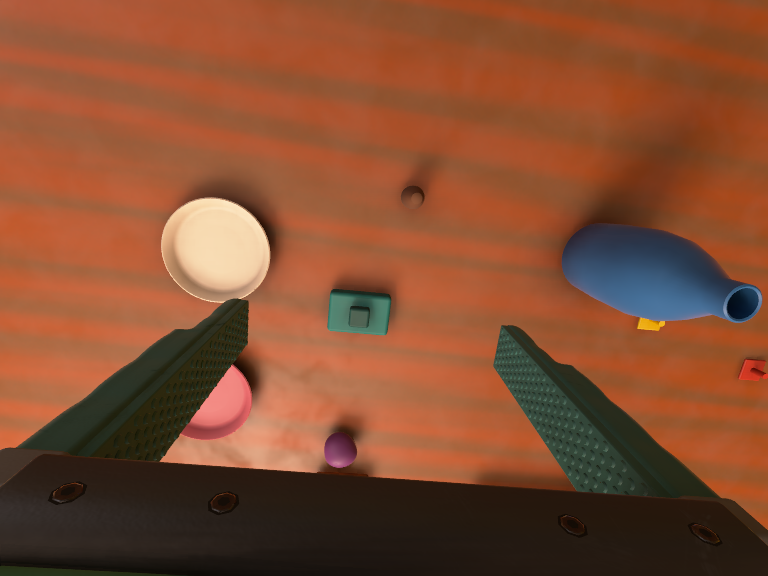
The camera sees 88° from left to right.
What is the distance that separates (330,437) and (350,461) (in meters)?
0.033

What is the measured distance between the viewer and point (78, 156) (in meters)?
0.365

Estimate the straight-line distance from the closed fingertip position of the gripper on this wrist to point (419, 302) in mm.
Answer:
218

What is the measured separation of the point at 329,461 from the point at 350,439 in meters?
0.031

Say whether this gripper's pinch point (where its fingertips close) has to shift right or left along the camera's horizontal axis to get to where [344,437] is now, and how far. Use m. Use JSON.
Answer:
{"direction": "left", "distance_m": 0.038}

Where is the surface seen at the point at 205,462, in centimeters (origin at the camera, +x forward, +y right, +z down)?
(45.3, -20.3, 19.8)

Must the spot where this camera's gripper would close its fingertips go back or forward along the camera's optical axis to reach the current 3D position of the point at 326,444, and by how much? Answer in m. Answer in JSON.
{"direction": "forward", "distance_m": 0.227}

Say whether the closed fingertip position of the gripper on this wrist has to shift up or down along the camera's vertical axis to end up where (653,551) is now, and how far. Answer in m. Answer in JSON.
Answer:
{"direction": "down", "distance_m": 0.019}

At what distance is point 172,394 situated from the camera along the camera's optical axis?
12.3cm

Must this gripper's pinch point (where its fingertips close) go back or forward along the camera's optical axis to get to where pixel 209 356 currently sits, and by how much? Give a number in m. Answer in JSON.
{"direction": "back", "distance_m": 0.055}

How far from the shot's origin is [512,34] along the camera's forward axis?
36.1cm

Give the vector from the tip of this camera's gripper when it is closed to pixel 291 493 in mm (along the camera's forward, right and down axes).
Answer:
(-139, -11, 11)

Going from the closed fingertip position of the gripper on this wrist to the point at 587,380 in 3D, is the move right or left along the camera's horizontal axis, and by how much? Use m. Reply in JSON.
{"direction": "right", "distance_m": 0.082}

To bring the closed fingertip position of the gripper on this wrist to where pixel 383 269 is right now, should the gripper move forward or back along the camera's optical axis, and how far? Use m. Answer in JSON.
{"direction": "forward", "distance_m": 0.202}

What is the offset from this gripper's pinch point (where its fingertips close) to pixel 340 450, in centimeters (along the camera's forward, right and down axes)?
(21.8, -4.2, 14.9)

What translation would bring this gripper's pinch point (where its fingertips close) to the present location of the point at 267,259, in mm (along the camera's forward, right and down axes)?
(175, -107, -51)

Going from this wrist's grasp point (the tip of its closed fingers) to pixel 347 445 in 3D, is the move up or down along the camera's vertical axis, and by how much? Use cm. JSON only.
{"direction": "down", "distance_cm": 14.6}

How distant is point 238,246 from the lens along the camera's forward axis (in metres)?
0.387

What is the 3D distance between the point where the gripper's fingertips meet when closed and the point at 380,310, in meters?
0.194

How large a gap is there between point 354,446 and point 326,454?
1.22 inches
